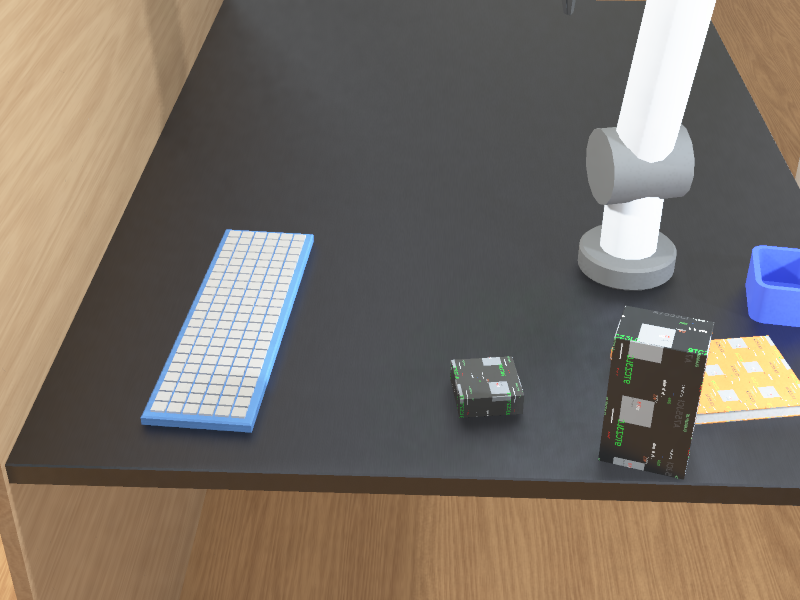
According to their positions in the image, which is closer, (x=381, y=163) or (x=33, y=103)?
(x=33, y=103)

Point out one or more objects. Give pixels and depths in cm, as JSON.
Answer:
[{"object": "box", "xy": [654, 391], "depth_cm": 123.7}]

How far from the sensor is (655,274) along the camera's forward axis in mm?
1592

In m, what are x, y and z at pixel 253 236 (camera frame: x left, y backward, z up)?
(0.212, -1.692, 0.092)

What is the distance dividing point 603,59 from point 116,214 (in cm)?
105.0

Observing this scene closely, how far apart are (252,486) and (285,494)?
1.208m

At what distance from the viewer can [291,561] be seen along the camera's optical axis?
2334mm

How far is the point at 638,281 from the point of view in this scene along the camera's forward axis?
159.1cm

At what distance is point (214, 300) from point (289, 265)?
0.419 feet

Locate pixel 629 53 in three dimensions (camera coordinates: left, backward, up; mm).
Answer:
(-456, -2321, 490)

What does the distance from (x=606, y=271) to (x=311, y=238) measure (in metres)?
0.424

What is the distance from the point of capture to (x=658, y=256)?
1612 millimetres

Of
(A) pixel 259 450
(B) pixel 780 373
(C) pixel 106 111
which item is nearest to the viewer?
(A) pixel 259 450

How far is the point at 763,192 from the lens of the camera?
184.2 cm

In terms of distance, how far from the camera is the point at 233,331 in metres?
1.489

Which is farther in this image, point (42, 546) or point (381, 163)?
point (381, 163)

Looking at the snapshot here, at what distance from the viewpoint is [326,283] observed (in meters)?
1.615

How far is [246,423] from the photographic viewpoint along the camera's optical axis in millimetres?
1342
